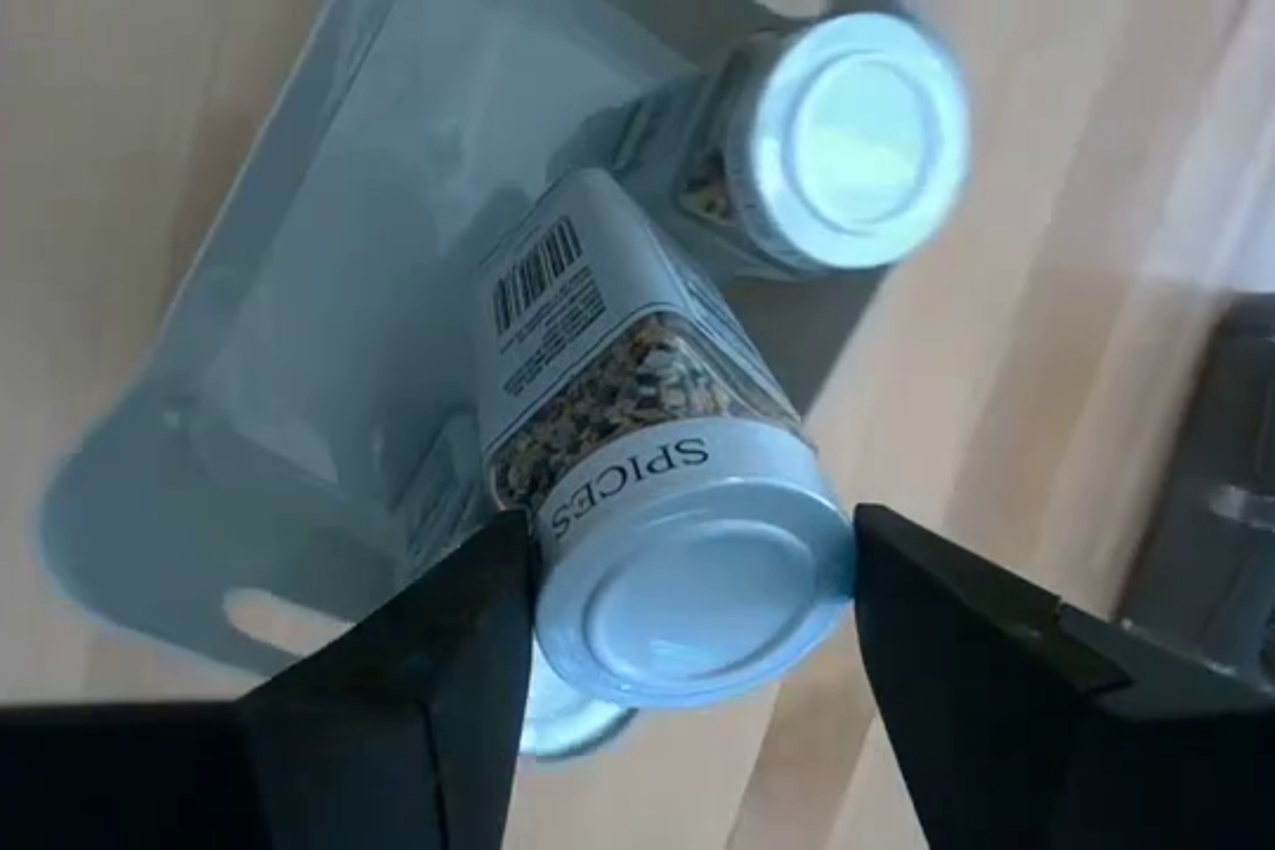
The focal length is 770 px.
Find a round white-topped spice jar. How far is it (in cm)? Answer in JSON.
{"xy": [650, 452], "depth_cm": 9.9}
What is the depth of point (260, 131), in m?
0.209
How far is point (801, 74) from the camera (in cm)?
13.5
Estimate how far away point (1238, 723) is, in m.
0.045
